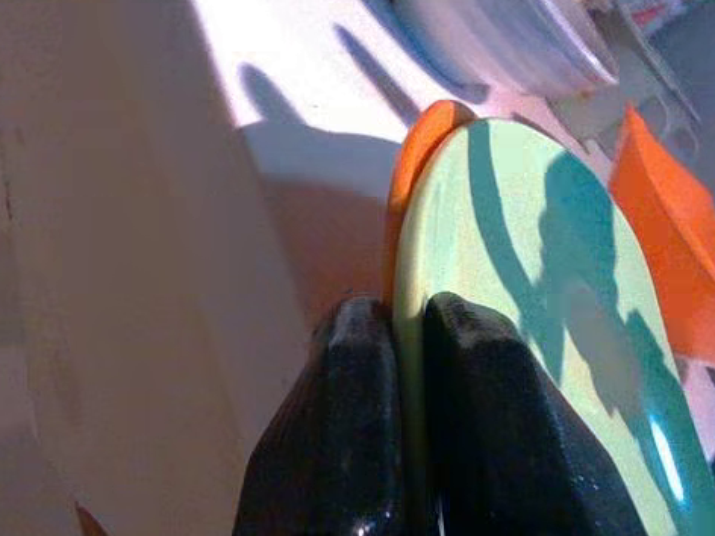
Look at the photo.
Operator: Okay, the green plate at <549, 300> versus the spot at <462, 124>: which one's closer to the camera?
Robot: the spot at <462, 124>
Operator: How far off is the spot at <480, 103> from whoever took this picture?
Robot: 32.8 centimeters
Operator: Which has the lower depth value, the spot at <249, 183> or the spot at <543, 43>?
Robot: the spot at <249, 183>
Operator: Work out how far the spot at <712, 411> is from the camera's viewpoint.
Robot: 37.6 centimeters
Operator: What is the depth value of the spot at <182, 50>?
Robot: 17.8 centimeters
